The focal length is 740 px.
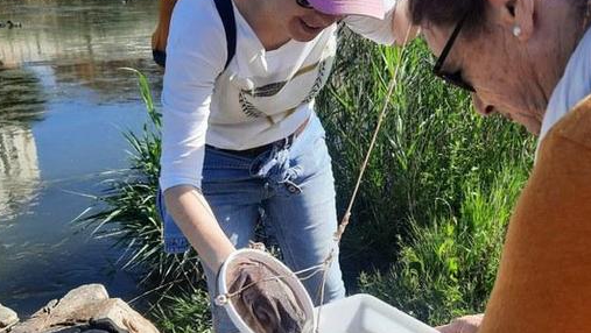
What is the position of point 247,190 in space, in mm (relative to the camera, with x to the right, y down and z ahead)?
(-131, 66, 2021)

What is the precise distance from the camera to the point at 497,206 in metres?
2.92

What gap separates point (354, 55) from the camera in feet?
11.3

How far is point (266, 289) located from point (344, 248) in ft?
6.54

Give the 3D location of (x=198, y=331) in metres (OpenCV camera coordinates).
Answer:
(-0.40, 0.68, 3.06)

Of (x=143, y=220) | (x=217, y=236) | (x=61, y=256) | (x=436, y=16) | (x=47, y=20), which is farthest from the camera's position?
(x=47, y=20)

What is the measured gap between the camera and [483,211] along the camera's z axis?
9.49ft

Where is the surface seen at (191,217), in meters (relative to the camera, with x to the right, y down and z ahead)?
(-0.23, 0.11, 1.63)

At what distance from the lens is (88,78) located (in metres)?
9.31

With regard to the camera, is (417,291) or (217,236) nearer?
(217,236)

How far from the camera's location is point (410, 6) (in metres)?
0.97

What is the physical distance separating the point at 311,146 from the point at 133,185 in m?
1.82

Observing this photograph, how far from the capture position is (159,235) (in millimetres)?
3569

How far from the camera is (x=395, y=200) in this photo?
3.38m

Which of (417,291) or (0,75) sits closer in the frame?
(417,291)

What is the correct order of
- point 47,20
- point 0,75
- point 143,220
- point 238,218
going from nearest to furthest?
point 238,218
point 143,220
point 0,75
point 47,20

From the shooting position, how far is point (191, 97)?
163 cm

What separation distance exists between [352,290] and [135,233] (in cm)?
117

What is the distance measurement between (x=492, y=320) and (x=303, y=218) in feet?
4.25

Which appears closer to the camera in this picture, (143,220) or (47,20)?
(143,220)

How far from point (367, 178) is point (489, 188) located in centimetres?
56

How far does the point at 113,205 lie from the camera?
3828mm

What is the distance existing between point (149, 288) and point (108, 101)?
4726mm
